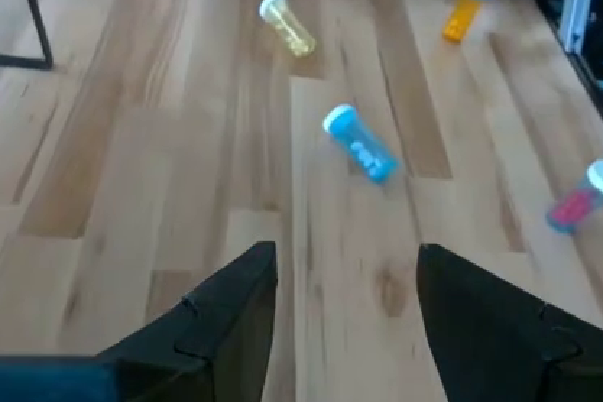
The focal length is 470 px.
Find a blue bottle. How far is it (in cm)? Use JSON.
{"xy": [343, 125], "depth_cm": 36.7}
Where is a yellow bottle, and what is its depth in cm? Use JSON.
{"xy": [275, 12], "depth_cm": 43.8}
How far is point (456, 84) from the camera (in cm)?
45.4
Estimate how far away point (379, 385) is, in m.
0.273
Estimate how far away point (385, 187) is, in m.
0.361
